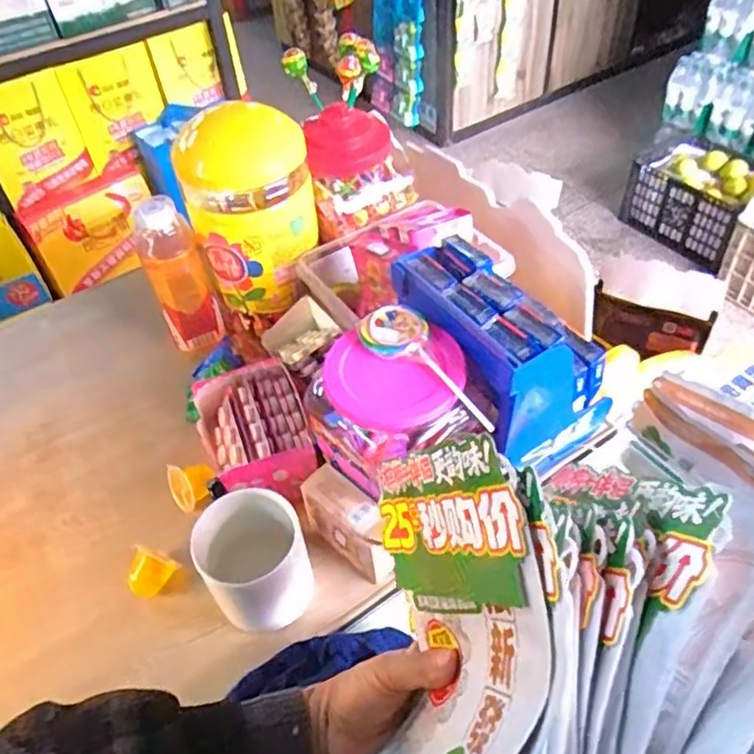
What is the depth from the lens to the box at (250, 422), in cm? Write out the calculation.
Opposite edges: (274, 358), (274, 491)
True size across the line of sight ≈ 13.6 cm
Size in the image = 491 - 358 = 133 px
Focal length ≈ 640 px
Depth = focal length * true size / size in the image = 640 * 13.6 / 133 = 65.4 cm
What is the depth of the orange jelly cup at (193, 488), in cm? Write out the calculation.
Opposite edges: (190, 465), (190, 513)
True size across the line of sight ≈ 4.8 cm
Size in the image = 513 - 465 = 48 px
Depth = focal length * true size / size in the image = 640 * 4.8 / 48 = 64.0 cm
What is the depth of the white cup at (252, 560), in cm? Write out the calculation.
Opposite edges: (252, 488), (252, 631)
True size across the line of sight ≈ 12.3 cm
Size in the image = 631 - 488 = 143 px
Depth = focal length * true size / size in the image = 640 * 12.3 / 143 = 55.0 cm
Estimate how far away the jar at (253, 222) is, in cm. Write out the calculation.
Opposite edges: (218, 103), (284, 312)
True size across the line of sight ≈ 24.3 cm
Size in the image = sqrt((284 - 218)^2 + (312 - 103)^2) = 219 px
Depth = focal length * true size / size in the image = 640 * 24.3 / 219 = 71.0 cm
